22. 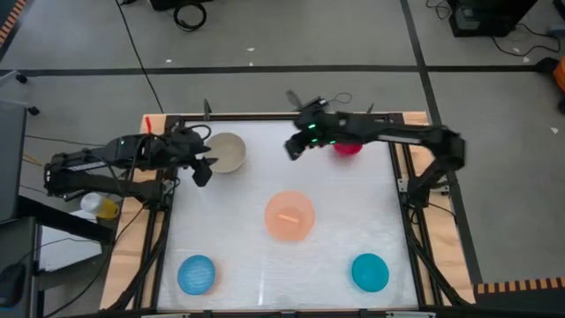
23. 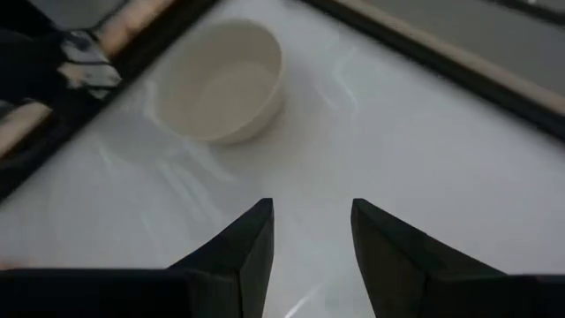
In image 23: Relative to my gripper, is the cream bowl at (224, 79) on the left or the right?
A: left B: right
A
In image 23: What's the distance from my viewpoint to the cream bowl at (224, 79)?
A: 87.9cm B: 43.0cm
B
